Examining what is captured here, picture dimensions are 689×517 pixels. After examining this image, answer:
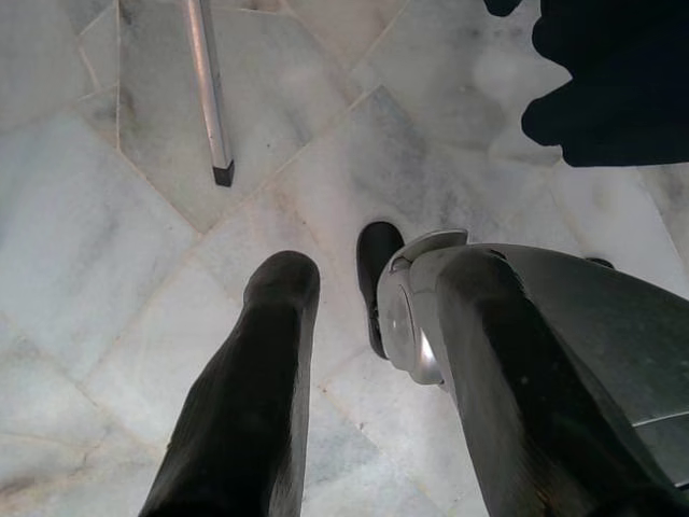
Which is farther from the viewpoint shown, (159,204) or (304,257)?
(159,204)

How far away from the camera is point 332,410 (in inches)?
24.02

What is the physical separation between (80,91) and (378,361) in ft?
1.759

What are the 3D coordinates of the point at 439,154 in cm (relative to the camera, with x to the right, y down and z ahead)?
(12.4, -14.0, 59.5)

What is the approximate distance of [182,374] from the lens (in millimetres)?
600

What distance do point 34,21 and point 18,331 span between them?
409 mm

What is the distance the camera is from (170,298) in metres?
0.594

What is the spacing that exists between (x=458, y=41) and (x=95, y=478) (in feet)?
2.556

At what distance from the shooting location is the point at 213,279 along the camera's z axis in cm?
59.3

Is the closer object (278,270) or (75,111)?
(278,270)

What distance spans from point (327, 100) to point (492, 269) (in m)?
0.546

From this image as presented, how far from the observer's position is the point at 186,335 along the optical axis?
597mm

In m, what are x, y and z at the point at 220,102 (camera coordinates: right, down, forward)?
(-0.141, -0.170, 0.480)

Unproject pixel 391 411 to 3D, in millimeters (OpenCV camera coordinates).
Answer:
(60, 216, 612)

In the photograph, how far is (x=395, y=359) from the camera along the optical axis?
0.343 meters

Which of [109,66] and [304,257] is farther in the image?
[109,66]

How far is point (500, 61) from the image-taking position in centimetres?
59.2

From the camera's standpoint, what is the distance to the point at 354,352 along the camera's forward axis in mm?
605

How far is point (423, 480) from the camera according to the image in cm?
61.9

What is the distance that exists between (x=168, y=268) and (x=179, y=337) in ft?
0.313

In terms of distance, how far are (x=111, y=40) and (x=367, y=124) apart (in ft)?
1.153
